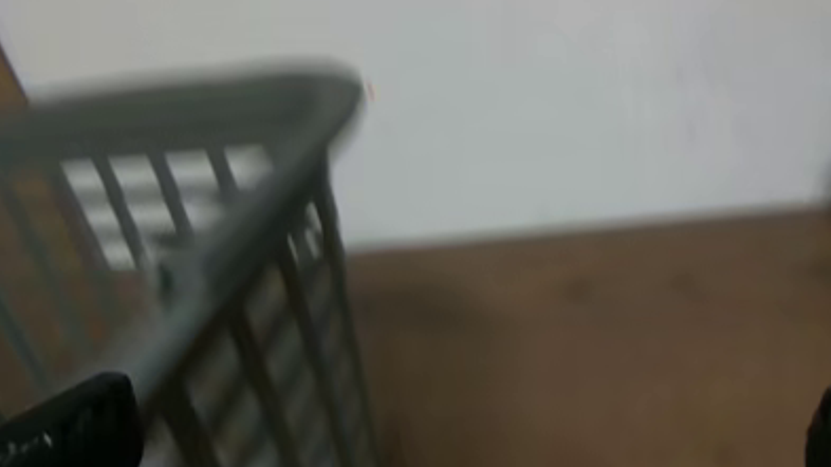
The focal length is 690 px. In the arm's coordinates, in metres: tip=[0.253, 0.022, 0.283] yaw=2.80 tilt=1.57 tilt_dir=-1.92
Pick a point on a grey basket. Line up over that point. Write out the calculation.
Grey basket: at (45, 244)
Going straight down, the gripper lands: below the image
Gap right in the image ≈ -0.263 m
Gap up in the image ≈ 0.268 m
Image right, in the arm's axes = (cos(yaw), sin(yaw)) = (cos(2.80), sin(2.80)) = (-0.942, 0.335)
Image up, in the arm's axes = (-sin(yaw), cos(yaw)) = (-0.335, -0.942)
Move = gap right × image right + gap up × image up = -0.263 × (-0.942, 0.335) + 0.268 × (-0.335, -0.942) = (0.158, -0.341) m
Goal = tip + move = (0.253, 0.022) + (0.158, -0.341) = (0.411, -0.319) m
Length of the move = √(0.158² + (-0.341)²) = 0.376 m
Lined up to begin with (within 0.02 m)? 0.376 ≥ 0.02, so no
